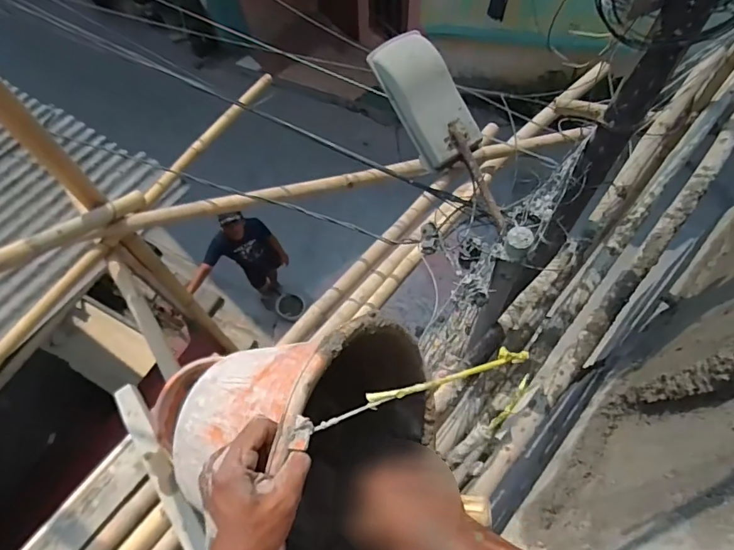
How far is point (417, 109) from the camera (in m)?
1.036
